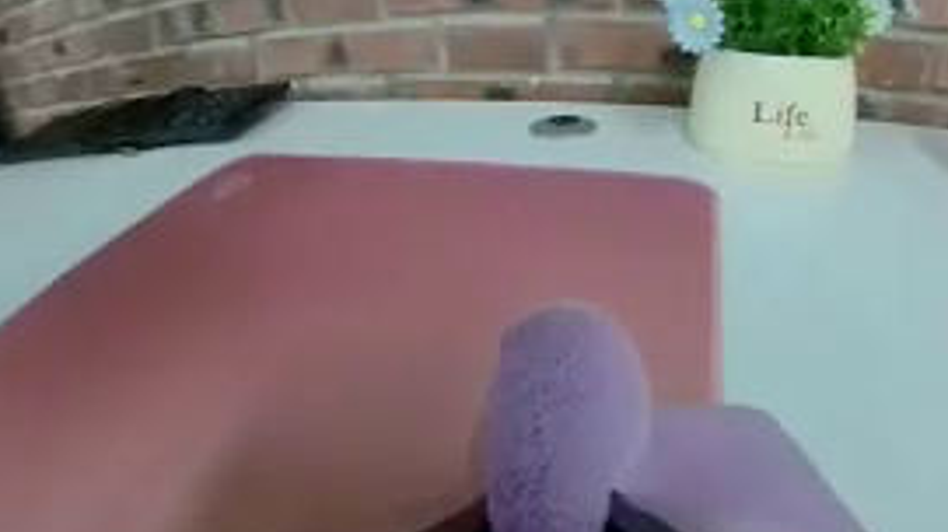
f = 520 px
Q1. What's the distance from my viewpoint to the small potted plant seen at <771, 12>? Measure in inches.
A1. 12.4 inches

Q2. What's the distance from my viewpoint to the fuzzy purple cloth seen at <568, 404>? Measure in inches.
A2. 3.8 inches

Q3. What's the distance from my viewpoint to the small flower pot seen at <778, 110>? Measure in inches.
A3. 13.3 inches

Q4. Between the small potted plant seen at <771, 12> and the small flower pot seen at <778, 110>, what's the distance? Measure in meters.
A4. 0.066 meters

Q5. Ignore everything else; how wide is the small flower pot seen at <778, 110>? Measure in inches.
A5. 2.7 inches

